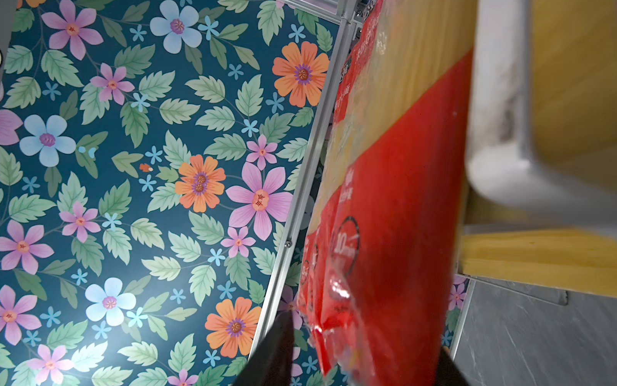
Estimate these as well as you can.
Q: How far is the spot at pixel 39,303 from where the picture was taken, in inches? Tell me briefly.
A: Roughly 22.8 in.
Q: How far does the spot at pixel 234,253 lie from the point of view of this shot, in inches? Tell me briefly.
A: Its depth is about 22.2 in.
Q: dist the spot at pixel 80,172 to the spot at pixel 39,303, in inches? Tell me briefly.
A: approx 9.5 in
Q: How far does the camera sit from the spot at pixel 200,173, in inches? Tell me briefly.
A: The spot at pixel 200,173 sits about 21.4 in away.
